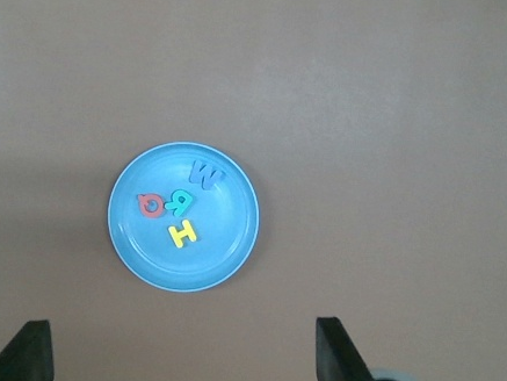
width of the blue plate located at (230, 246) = 19.7 centimetres
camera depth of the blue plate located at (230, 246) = 60.1 centimetres
